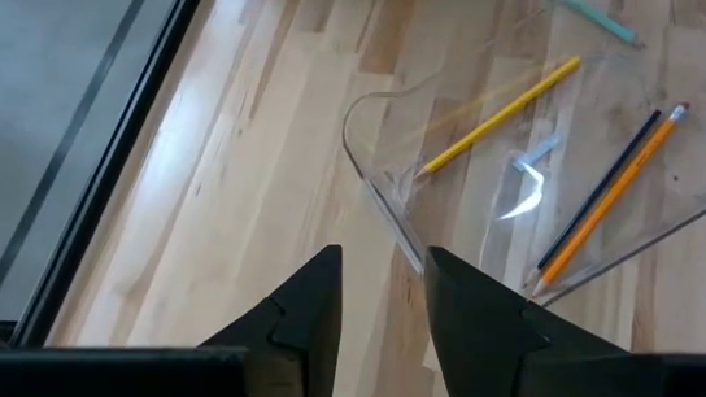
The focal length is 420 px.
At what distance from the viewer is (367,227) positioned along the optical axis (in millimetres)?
367

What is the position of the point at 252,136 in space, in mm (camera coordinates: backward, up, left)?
(-432, 64, 104)

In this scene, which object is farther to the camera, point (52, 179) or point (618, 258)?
point (52, 179)

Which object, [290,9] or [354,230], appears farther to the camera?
[290,9]

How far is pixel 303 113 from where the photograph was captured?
0.425 meters

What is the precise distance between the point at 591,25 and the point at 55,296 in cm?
57.8

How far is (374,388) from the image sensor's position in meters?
0.323

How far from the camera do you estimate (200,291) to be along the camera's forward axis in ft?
1.276

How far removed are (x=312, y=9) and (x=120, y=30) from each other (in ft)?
6.404

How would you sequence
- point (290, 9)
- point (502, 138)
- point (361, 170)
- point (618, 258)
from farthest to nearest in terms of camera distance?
point (290, 9)
point (361, 170)
point (502, 138)
point (618, 258)

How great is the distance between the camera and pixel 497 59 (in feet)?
1.272

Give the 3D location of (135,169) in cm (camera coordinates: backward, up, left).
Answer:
(-45.8, 3.2, 23.8)

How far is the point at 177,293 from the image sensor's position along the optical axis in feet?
1.294

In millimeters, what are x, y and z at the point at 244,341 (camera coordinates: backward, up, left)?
(-61, -21, 16)

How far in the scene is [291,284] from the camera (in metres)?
0.082

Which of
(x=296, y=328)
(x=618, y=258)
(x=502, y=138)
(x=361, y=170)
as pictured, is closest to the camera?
(x=296, y=328)

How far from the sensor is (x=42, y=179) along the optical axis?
1.790 meters

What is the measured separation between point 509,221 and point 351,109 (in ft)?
0.595

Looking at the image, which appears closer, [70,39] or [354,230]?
[354,230]

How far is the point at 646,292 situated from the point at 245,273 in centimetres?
31.8

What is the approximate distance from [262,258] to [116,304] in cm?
15.9

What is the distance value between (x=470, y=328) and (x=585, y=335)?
0.064ft

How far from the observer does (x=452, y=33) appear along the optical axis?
410mm
